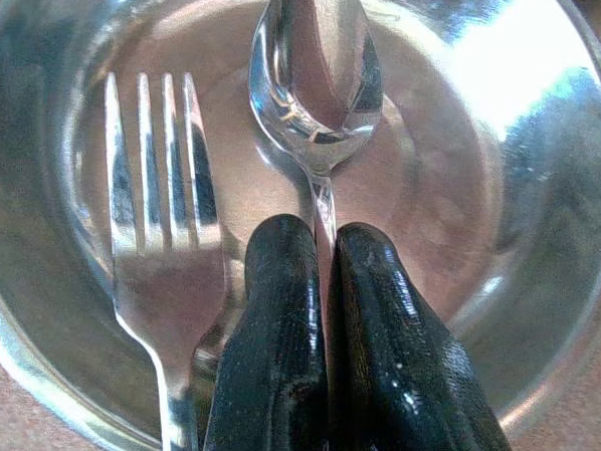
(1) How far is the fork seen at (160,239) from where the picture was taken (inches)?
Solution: That's 3.9 inches.
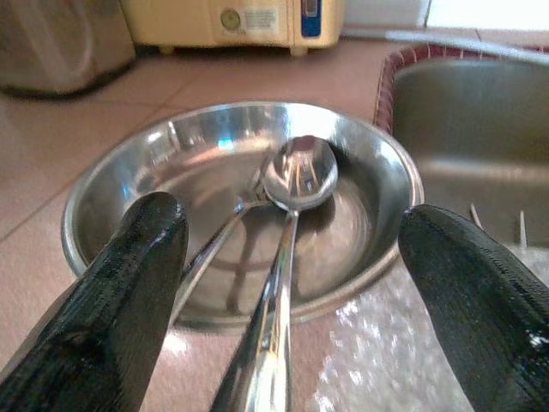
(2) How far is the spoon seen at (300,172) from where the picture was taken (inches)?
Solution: That's 7.3 inches.
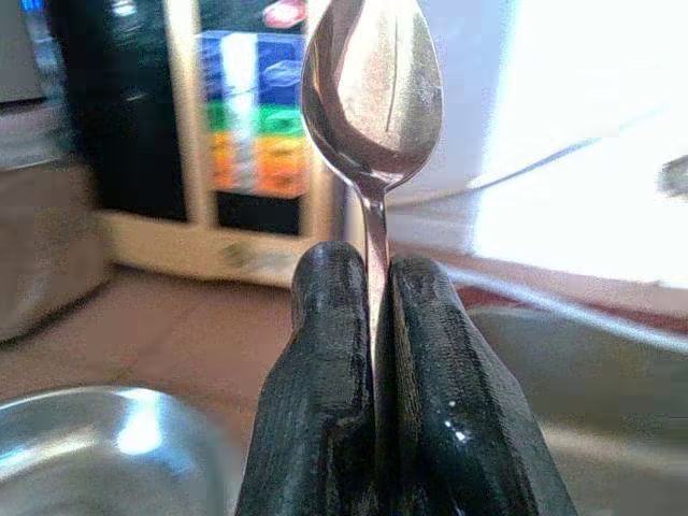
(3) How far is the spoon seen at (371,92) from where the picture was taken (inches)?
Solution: That's 4.7 inches.
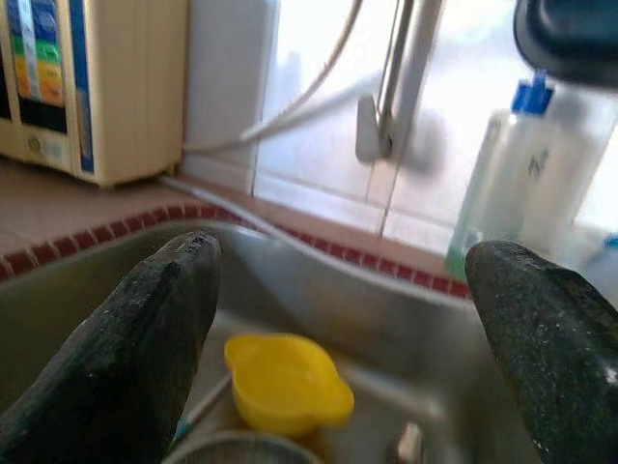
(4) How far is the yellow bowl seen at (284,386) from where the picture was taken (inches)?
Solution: That's 15.8 inches.
